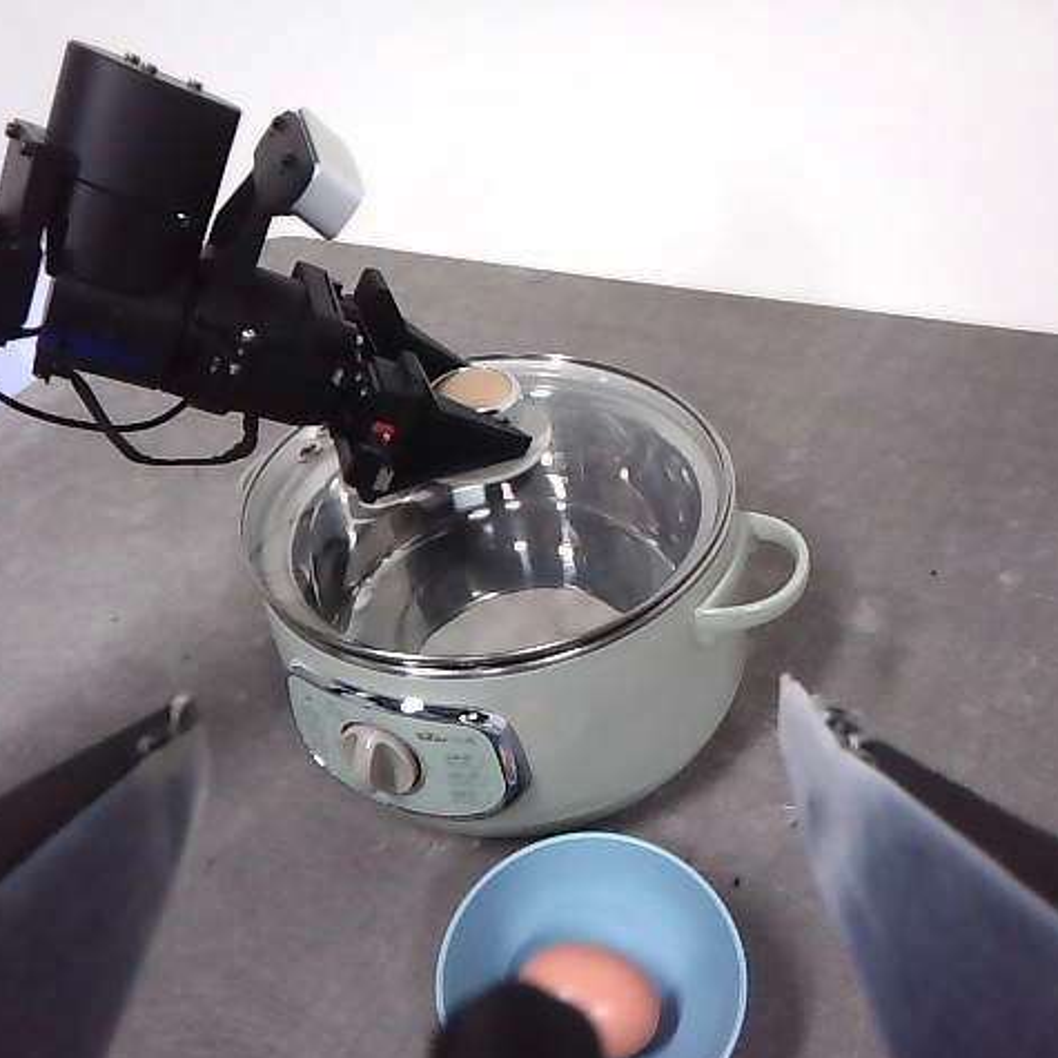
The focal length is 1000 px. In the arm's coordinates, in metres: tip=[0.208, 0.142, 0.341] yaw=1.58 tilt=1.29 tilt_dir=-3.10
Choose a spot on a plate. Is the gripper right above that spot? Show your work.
Plate: at (506, 927)
Spot straight below the gripper: below the image
Gap right in the image: about -0.028 m
Gap up in the image: about 0.149 m
Image right, in the arm's axes = (cos(yaw), sin(yaw)) = (cos(1.58), sin(1.58)) = (-0.009, 1.000)
Image up, in the arm's axes = (-sin(yaw), cos(yaw)) = (-1.000, -0.009)
Move = gap right * image right + gap up * image up = -0.028 * (-0.009, 1.000) + 0.149 * (-1.000, -0.009) = (-0.149, -0.029) m
Target = tip + move = (0.208, 0.142) + (-0.149, -0.029) = (0.059, 0.113) m
Distance to move = sqrt((-0.149)^2 + (-0.029)^2) = 0.152 m
Lined up (within 0.02 m)? 0.152 >= 0.02, so no
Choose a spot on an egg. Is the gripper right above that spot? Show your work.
Egg: at (591, 996)
Spot straight below the gripper: below the image
Gap right in the image: about 0.007 m
Gap up in the image: about 0.114 m
Image right, in the arm's axes = (cos(yaw), sin(yaw)) = (cos(1.58), sin(1.58)) = (-0.009, 1.000)
Image up, in the arm's axes = (-sin(yaw), cos(yaw)) = (-1.000, -0.009)
Move = gap right * image right + gap up * image up = 0.007 * (-0.009, 1.000) + 0.114 * (-1.000, -0.009) = (-0.114, 0.006) m
Target = tip + move = (0.208, 0.142) + (-0.114, 0.006) = (0.094, 0.148) m
Distance to move = sqrt((-0.114)^2 + 0.006^2) = 0.114 m
Lined up (within 0.02 m)? 0.114 >= 0.02, so no
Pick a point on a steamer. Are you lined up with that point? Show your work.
Steamer: at (595, 693)
Spot straight below the gripper: below the image
Gap right in the image: about 0.018 m
Gap up in the image: about 0.199 m
Image right, in the arm's axes = (cos(yaw), sin(yaw)) = (cos(1.58), sin(1.58)) = (-0.009, 1.000)
Image up, in the arm's axes = (-sin(yaw), cos(yaw)) = (-1.000, -0.009)
Move = gap right * image right + gap up * image up = 0.018 * (-0.009, 1.000) + 0.199 * (-1.000, -0.009) = (-0.199, 0.016) m
Target = tip + move = (0.208, 0.142) + (-0.199, 0.016) = (0.009, 0.158) m
Distance to move = sqrt((-0.199)^2 + 0.016^2) = 0.200 m
Lined up (within 0.02 m)? 0.200 >= 0.02, so no
